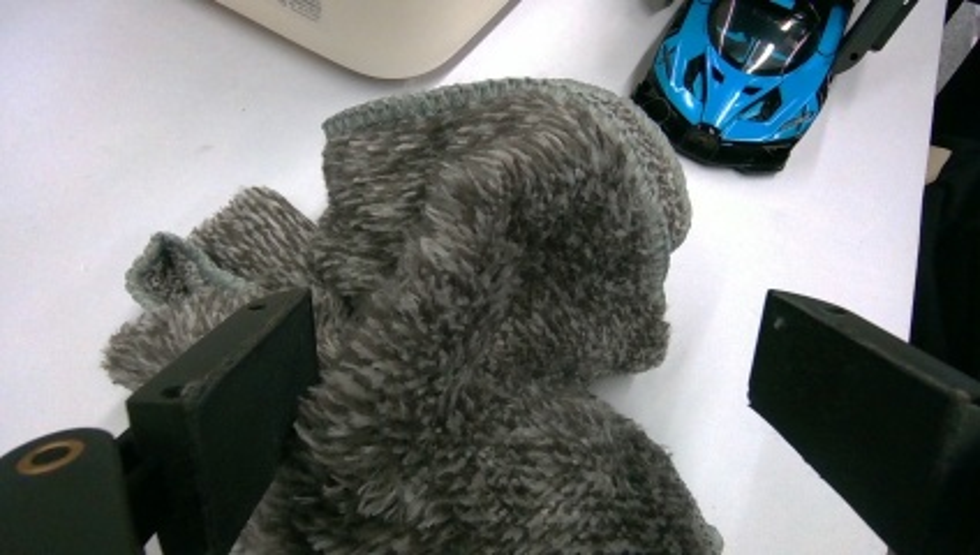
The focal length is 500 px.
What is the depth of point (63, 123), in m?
0.185
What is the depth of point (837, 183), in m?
0.208
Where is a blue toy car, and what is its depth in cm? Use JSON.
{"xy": [733, 86], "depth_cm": 19.6}
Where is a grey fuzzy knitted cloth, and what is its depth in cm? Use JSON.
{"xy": [481, 257], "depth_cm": 8.0}
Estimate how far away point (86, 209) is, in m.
0.170
